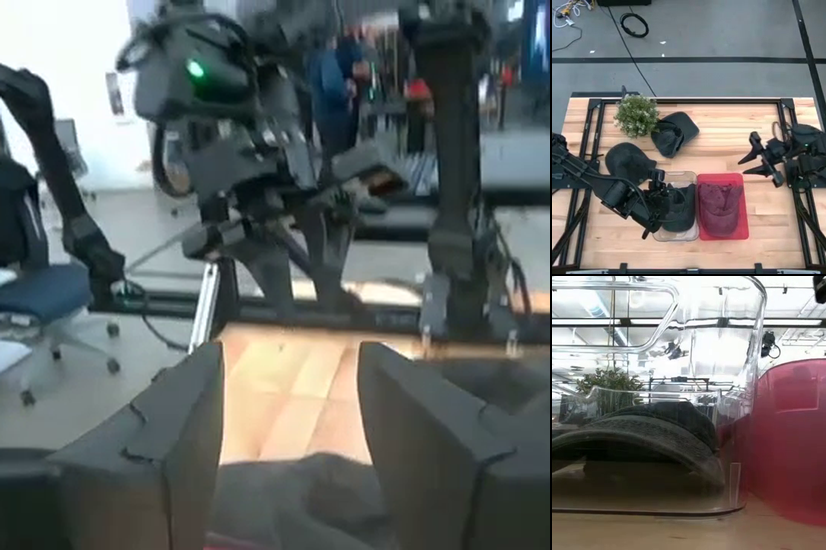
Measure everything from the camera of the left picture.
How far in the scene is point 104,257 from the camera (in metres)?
0.853

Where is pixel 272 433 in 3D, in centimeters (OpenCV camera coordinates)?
(-0.3, 18.0, 56.3)

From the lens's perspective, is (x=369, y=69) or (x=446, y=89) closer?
(x=446, y=89)

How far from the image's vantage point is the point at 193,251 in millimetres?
406

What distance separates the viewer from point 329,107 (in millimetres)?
3645

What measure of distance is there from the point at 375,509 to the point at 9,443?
1.938 metres

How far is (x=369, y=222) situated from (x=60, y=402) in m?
1.708

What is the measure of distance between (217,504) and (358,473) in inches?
4.89

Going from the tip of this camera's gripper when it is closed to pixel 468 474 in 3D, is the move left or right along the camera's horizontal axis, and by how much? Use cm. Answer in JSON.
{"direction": "right", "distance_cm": 2.1}

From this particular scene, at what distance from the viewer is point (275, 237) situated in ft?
1.248

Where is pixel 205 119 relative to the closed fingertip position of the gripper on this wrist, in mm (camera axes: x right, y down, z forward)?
(-53, -128, 235)

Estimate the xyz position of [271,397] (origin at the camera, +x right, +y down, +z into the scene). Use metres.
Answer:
(-0.006, 0.155, 0.624)

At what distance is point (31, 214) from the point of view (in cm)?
237.4

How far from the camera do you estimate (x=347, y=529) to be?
0.385 meters

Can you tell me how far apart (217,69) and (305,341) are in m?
0.481

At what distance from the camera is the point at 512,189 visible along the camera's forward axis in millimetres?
944

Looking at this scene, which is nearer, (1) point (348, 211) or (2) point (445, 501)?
(2) point (445, 501)

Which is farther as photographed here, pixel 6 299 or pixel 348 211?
pixel 6 299

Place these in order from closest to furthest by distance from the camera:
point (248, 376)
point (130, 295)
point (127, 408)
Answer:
point (127, 408) < point (248, 376) < point (130, 295)

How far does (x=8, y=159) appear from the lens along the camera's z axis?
233.9cm

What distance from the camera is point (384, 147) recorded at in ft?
1.108

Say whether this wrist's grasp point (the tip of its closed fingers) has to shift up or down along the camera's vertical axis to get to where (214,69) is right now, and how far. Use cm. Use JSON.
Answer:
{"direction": "up", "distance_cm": 15.9}

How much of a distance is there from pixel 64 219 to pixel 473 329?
0.656 m

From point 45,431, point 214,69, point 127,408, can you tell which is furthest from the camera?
point 45,431

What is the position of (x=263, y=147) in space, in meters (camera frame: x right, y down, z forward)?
(-0.008, -0.083, 0.324)

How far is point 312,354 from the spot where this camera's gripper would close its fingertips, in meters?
0.607

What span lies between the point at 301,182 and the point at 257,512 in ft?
0.863
